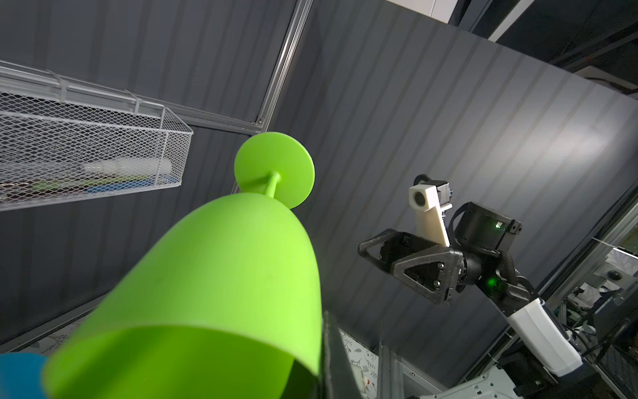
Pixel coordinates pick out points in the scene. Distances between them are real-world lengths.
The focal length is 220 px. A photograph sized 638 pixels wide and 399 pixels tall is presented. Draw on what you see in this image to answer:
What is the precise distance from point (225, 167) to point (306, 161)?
64.7 cm

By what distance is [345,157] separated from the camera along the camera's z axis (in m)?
0.75

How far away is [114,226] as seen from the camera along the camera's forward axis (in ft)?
1.67

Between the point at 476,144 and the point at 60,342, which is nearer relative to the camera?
the point at 60,342

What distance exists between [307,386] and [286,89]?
2.694ft

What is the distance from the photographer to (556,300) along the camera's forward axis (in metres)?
0.62

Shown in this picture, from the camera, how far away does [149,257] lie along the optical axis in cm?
7.3

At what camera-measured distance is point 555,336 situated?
1.163 ft

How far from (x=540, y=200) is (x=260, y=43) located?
2.888 ft

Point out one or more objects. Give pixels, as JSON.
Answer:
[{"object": "lime green wine glass", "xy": [214, 277]}]

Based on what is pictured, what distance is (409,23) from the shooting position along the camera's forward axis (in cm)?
63.0

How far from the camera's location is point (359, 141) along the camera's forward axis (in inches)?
28.58

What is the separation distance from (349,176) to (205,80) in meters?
0.47

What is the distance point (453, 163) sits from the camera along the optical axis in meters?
0.66

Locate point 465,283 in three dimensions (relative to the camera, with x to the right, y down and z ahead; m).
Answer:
(0.231, 0.124, 0.353)

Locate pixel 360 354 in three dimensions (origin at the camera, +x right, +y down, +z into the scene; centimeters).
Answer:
(13.4, 47.4, 73.3)

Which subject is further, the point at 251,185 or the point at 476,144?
the point at 476,144

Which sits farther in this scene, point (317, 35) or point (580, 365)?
point (317, 35)
